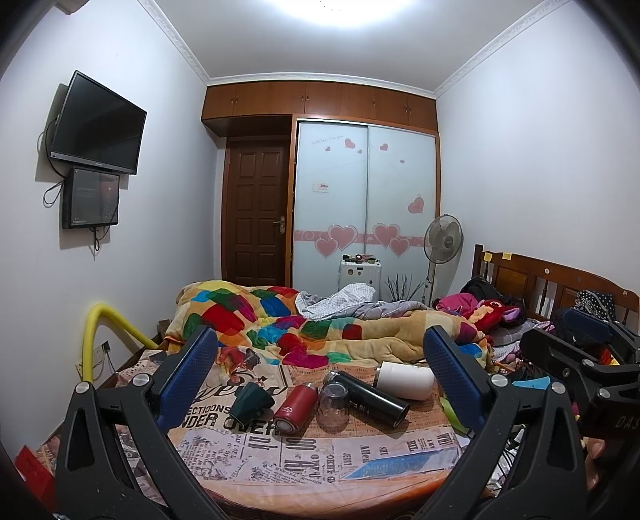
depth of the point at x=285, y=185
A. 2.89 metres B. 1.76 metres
A
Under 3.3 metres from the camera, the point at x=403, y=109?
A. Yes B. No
A
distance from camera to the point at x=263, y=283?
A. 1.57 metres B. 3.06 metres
B
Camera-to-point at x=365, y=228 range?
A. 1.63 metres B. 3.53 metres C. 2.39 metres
C
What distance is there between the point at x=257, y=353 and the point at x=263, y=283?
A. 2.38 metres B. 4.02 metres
A
